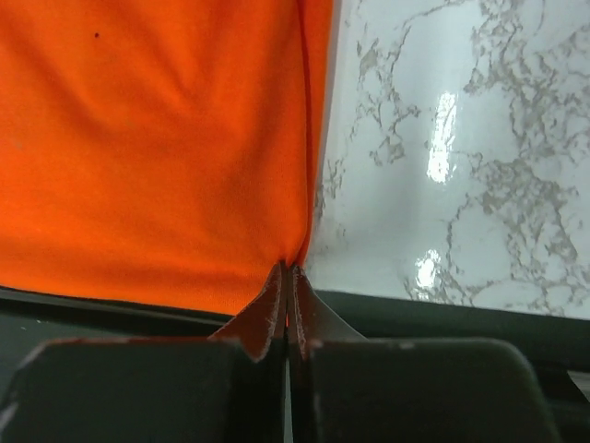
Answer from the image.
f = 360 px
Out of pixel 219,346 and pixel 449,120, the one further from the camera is pixel 449,120.
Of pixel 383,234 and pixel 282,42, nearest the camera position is pixel 282,42.
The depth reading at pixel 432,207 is 13.4 cm.
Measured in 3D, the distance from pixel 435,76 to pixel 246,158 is 7.2 cm.
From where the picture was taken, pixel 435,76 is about 11.9 cm away.
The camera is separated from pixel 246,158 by 13.7 cm.
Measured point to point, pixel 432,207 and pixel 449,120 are 3.1 cm apart.
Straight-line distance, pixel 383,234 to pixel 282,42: 7.9 cm.
